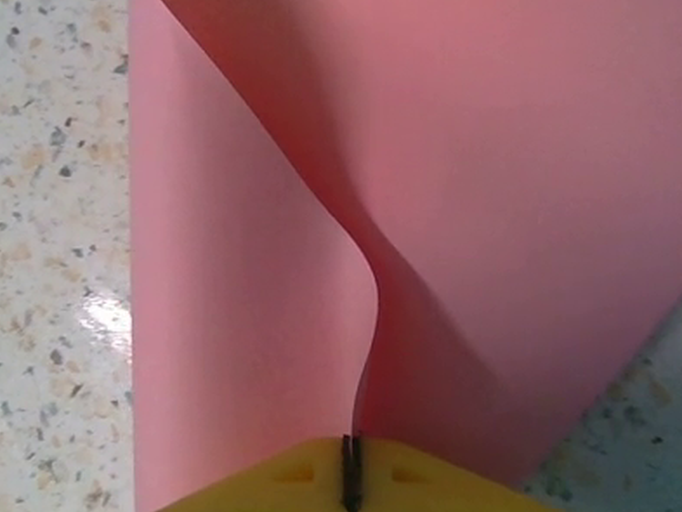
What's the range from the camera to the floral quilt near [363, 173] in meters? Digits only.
no floral quilt in view
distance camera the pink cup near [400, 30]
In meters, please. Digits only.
pink cup not visible
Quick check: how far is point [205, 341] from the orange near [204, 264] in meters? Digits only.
orange not found
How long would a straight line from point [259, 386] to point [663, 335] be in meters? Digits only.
0.057
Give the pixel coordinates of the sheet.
[552, 148]
